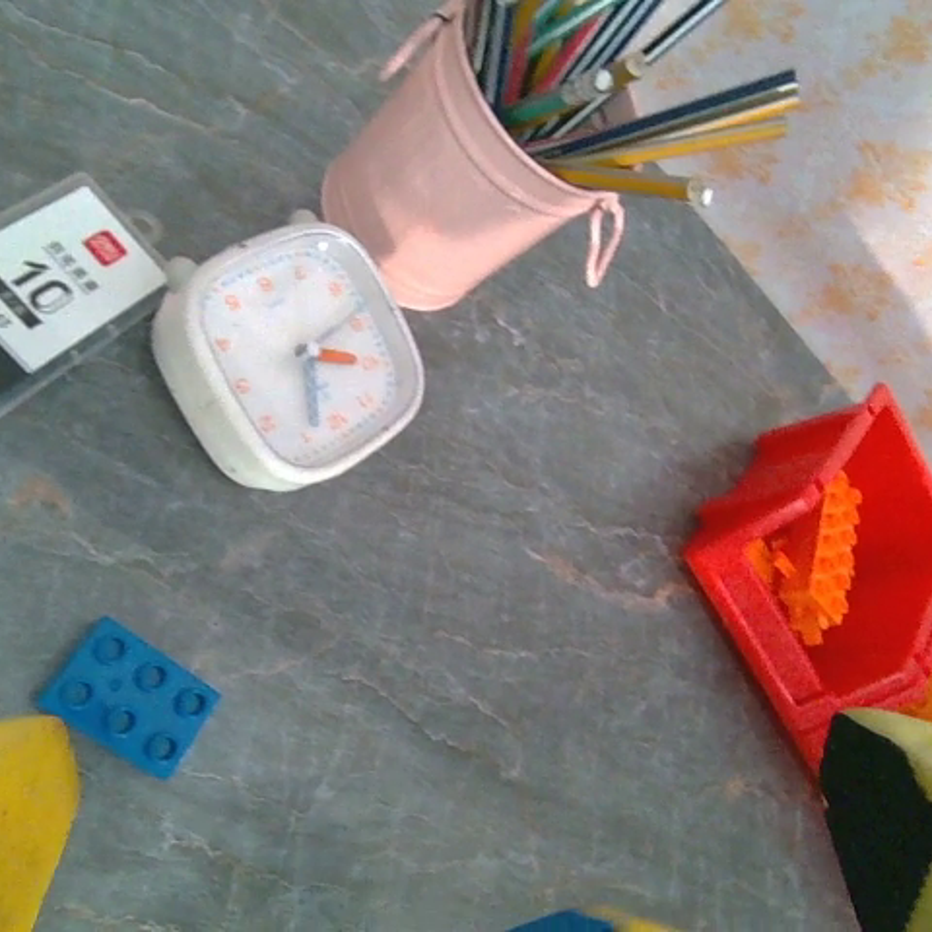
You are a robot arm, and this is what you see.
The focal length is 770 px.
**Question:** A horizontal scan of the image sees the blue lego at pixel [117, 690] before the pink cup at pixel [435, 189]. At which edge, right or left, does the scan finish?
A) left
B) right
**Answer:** B)

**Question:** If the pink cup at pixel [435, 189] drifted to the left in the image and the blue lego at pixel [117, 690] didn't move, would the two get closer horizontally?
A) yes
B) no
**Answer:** A)

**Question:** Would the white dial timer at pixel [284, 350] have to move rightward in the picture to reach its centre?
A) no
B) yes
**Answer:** B)

